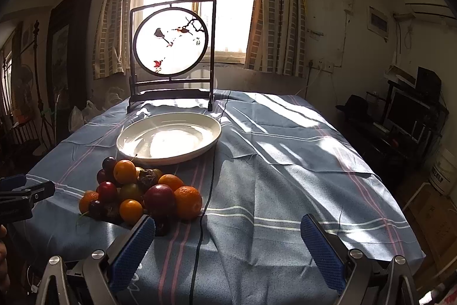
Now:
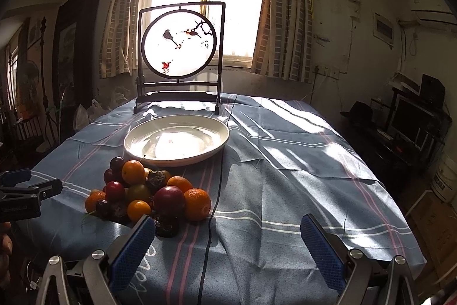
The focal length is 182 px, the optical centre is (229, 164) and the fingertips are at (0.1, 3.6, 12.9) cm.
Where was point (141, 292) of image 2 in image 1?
[134, 291]
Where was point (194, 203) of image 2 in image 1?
[185, 201]
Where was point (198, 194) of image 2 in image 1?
[188, 191]
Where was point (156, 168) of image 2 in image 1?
[148, 166]
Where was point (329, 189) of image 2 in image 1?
[323, 184]
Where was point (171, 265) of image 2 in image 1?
[163, 263]
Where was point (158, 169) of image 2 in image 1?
[150, 168]
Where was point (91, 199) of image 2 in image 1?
[84, 200]
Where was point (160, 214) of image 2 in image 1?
[152, 212]
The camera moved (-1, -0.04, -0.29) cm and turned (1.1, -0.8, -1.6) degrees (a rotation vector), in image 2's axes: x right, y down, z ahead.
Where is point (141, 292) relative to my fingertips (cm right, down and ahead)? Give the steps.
In image 1: (134, 291)
Lens distortion: too large to triangulate
Estimated depth ≈ 14.2 cm
Right of the camera ≈ -9.5 cm
Down from the camera ≈ 13.7 cm
Offset = (right, down, depth) - fingertips = (-9.5, 13.7, 14.2) - (0.1, 3.6, 12.9) = (-9.6, 10.1, 1.3) cm
Between the fingers? no
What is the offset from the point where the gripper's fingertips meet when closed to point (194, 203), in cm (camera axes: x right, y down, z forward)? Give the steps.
In image 1: (185, 201)
Lens distortion: small
With the camera's turn undone = (185, 201) rotated by (-1.1, 0.8, 1.6) degrees = (186, 203)
Parallax in x = 186 - 194 = -8 px, too small to triangulate
Estimated depth ≈ 23.5 cm
Right of the camera ≈ -4.6 cm
Down from the camera ≈ 5.2 cm
Offset = (right, down, depth) - fingertips = (-4.6, 5.2, 23.5) - (0.1, 3.6, 12.9) = (-4.7, 1.6, 10.6) cm
Between the fingers? no
